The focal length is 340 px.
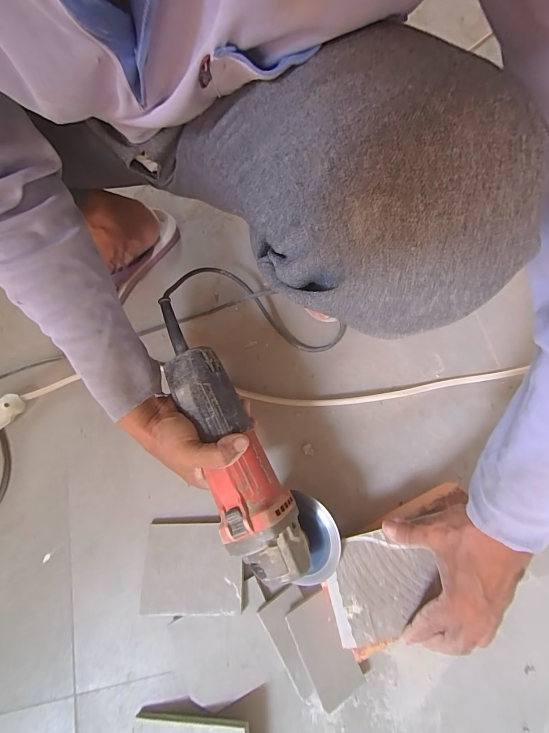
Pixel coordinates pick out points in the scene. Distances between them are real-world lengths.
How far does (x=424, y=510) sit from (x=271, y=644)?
0.22 metres

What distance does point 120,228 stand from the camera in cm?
46.8

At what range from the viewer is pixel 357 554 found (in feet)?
1.17

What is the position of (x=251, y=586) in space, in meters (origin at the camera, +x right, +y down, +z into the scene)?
(-0.027, 0.252, 0.393)

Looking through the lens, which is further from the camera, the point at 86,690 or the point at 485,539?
the point at 86,690

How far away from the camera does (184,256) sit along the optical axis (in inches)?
21.56

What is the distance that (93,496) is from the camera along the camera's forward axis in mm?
436

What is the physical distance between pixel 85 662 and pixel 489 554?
43.4 centimetres

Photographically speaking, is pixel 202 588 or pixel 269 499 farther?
pixel 202 588

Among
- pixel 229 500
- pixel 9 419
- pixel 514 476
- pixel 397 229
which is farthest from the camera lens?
pixel 9 419

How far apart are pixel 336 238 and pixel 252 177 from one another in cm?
8.3

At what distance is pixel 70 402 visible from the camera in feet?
1.56

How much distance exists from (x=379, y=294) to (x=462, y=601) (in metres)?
0.29

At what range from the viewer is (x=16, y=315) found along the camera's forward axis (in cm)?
53.2

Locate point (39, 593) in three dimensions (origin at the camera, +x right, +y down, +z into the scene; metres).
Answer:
(-0.278, 0.268, 0.405)

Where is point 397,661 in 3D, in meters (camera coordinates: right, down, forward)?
(0.134, 0.321, 0.373)

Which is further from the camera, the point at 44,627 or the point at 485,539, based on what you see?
the point at 44,627

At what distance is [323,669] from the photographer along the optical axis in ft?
1.17

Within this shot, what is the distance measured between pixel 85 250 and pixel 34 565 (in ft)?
1.24

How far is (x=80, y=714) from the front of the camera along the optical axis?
36.5 centimetres

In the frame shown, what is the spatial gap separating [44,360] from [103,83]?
409mm

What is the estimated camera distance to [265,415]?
448mm

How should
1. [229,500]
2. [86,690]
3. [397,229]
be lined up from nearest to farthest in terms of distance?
[397,229]
[229,500]
[86,690]
